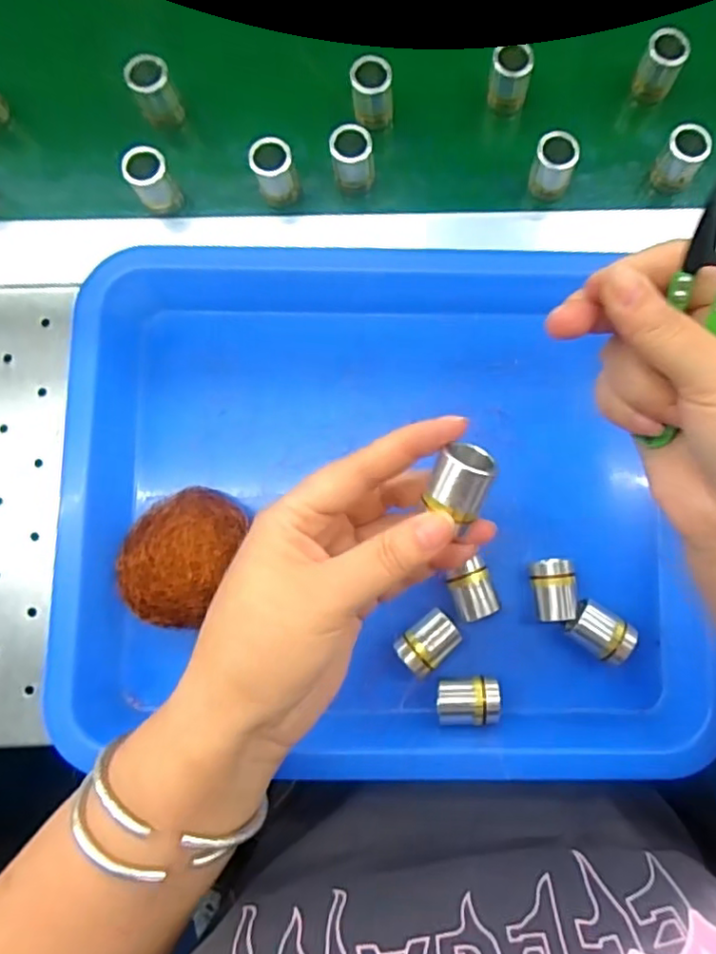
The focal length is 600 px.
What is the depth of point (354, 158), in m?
0.33
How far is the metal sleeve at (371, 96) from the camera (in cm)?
34.9
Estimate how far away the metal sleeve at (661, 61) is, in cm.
35.4
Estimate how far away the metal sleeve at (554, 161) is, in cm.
34.0
